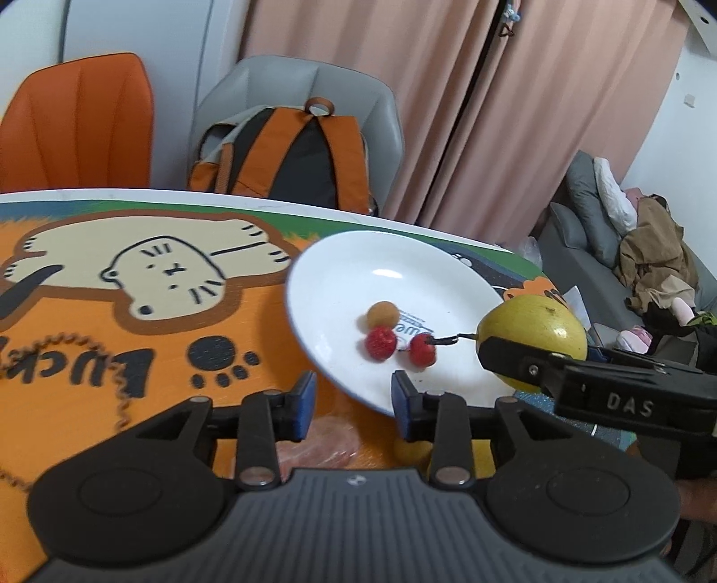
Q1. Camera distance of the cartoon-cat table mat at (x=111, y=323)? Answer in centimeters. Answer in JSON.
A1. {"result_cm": 20.9}

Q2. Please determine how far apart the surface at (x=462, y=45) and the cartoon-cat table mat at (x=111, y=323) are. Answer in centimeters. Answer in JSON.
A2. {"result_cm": 153.2}

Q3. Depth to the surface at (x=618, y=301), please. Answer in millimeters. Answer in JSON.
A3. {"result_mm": 1320}

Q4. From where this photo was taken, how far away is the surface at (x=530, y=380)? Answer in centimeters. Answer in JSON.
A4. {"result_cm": 13.6}

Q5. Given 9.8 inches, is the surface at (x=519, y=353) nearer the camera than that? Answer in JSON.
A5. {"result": true}

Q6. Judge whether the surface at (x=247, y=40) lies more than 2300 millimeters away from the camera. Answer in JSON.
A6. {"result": false}

